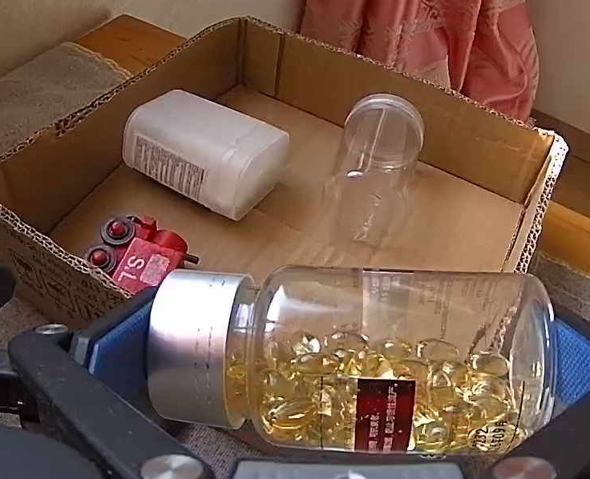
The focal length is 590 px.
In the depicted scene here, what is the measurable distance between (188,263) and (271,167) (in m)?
0.075

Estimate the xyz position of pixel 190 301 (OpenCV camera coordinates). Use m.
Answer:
(-0.021, 0.012, 0.117)

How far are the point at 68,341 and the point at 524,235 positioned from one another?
0.864 feet

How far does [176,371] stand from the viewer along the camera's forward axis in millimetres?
110

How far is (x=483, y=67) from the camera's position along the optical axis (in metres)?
1.109

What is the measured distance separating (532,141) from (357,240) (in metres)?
0.135

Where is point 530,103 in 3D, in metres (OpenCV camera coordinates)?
(0.497, -0.281, 1.171)

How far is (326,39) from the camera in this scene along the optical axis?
2.996 ft

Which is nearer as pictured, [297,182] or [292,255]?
[292,255]

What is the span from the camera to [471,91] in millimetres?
1132

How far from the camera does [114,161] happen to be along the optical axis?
0.365 m

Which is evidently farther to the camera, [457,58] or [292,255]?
[457,58]

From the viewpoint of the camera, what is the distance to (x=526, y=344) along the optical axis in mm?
114

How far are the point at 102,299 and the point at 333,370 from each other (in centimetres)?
16.3

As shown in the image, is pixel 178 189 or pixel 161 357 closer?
pixel 161 357

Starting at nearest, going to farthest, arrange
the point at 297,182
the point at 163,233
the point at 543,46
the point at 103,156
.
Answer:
the point at 163,233, the point at 103,156, the point at 297,182, the point at 543,46

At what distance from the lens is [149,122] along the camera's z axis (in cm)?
33.8

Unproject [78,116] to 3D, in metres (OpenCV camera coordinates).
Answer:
(-0.125, -0.067, 0.321)

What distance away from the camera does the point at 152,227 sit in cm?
32.2

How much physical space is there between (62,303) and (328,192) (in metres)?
0.176

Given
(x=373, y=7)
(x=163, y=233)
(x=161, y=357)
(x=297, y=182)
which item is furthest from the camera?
(x=373, y=7)

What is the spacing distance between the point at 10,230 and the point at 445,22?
0.927m

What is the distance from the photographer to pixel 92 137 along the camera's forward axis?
336 millimetres
